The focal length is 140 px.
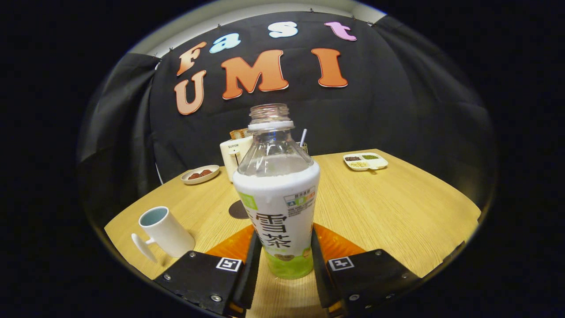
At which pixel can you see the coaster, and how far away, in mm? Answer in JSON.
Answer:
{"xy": [238, 210], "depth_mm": 303}

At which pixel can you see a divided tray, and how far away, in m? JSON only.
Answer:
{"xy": [365, 161], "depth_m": 0.437}

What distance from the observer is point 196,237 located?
0.212 meters

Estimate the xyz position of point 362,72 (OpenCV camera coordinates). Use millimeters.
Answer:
(391, -544, 519)

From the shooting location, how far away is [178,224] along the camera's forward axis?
17.5 centimetres

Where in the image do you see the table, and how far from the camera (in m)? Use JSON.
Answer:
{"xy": [388, 207], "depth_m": 0.224}

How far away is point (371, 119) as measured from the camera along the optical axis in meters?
0.599

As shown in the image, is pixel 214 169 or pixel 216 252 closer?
pixel 216 252

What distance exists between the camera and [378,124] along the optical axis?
0.602m

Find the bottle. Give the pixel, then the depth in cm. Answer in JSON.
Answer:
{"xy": [277, 194], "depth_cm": 7.8}

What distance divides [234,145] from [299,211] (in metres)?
0.392

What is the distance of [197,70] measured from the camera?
0.578 metres

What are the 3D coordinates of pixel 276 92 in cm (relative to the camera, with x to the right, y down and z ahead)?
(-4.5, -38.5, 59.3)

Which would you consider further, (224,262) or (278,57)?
(278,57)

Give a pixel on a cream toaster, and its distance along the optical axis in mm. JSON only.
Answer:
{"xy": [234, 154], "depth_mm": 434}

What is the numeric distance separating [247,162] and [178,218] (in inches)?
13.76

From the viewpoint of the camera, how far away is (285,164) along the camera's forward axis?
84 mm

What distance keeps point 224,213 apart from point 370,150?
0.685 metres

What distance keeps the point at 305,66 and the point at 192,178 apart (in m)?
0.776

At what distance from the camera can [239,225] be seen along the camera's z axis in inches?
9.82

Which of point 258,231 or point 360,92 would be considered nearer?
point 258,231

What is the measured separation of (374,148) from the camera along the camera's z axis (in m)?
0.649

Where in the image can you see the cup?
(163, 232)
